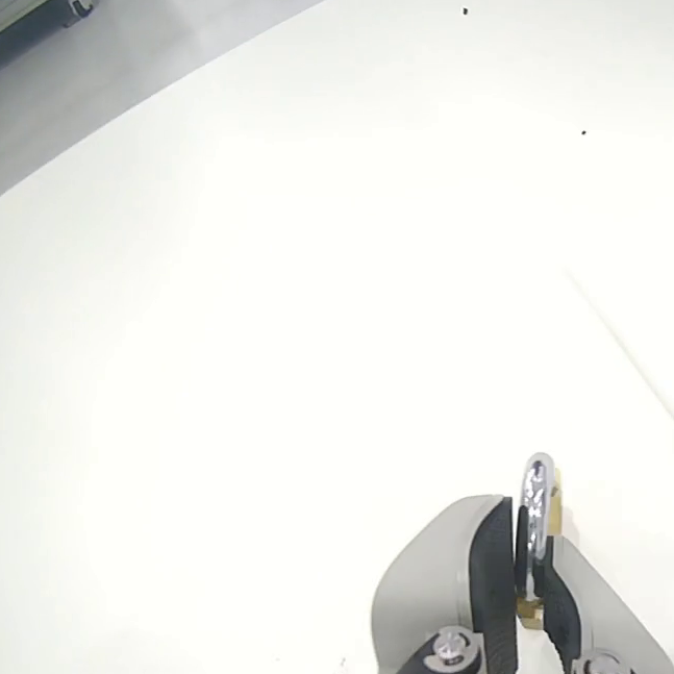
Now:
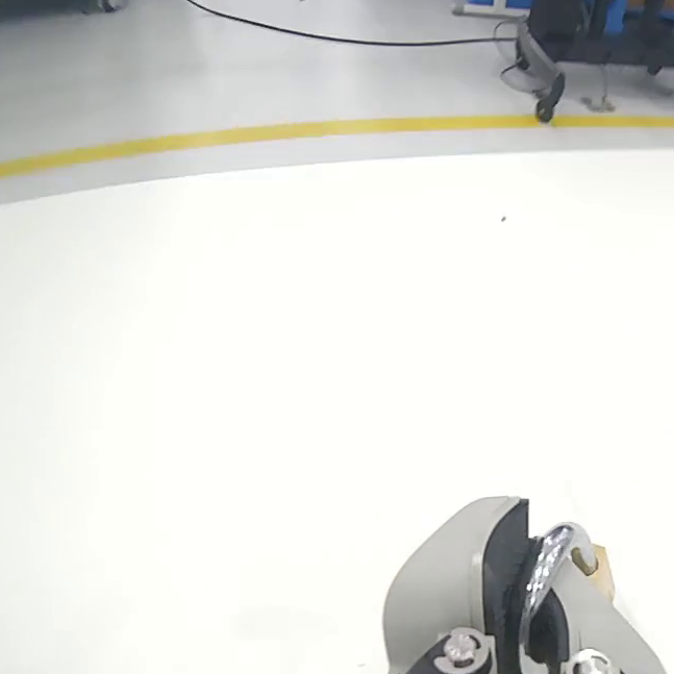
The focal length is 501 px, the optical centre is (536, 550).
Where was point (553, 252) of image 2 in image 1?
[534, 26]
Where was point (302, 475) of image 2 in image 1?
[296, 382]
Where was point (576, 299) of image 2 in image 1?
[574, 71]
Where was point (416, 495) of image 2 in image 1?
[420, 369]
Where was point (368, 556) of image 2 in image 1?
[380, 452]
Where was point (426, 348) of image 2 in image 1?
[401, 194]
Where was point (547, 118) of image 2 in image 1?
out of view
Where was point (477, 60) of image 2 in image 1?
out of view
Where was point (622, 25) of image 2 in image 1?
out of view
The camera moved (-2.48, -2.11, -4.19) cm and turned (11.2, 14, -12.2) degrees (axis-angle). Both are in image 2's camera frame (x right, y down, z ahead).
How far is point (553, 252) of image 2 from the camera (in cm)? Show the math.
Match in image 1: (534, 26)
Lens distortion: too large to triangulate
Estimated depth ~ 33.1 cm
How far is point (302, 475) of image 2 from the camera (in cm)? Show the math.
Match in image 1: (296, 382)
Lens distortion: small
Corrected for the turn = (296, 382) rotated by (-11.2, -14, 12.2) degrees = (181, 404)
Shift in x = 181 - 302 = -121 px
Pixels from centre = 181 - 536 = -355 px
Depth = (focal length * move right - pixels from centre * move ahead) / shift = (501 * (-2.48) - (-355) * (-4.19)) / (-121) = (-1242.48 - 1487.45) / (-121) = -2729.93 / (-121) = 22.6 cm
